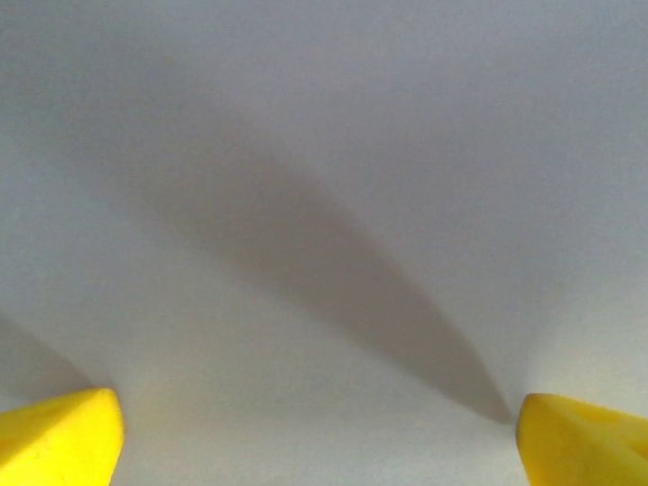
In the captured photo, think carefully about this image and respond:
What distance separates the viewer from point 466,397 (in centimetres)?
9.2

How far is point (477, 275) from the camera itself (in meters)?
0.09

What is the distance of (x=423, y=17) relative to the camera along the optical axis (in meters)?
0.08

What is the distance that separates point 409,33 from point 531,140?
0.03 m

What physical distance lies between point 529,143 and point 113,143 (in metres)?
0.07

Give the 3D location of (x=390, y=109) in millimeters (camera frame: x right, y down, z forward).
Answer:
(12, -24, 79)

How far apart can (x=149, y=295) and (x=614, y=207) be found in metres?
0.09

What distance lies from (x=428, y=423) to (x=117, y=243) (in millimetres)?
74

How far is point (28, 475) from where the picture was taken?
65 millimetres

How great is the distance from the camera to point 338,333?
8.8cm

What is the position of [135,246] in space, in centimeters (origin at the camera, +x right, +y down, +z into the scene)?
(-3.6, 0.1, 8.4)

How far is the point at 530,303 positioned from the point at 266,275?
0.172 ft

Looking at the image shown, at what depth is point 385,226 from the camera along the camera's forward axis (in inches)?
3.30

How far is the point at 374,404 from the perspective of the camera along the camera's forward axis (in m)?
0.09

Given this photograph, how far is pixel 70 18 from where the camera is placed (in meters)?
0.07

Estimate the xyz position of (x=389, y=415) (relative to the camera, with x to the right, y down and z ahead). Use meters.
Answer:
(0.014, 0.037, 0.093)

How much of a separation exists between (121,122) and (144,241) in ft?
0.07

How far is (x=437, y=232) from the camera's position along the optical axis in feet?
0.28
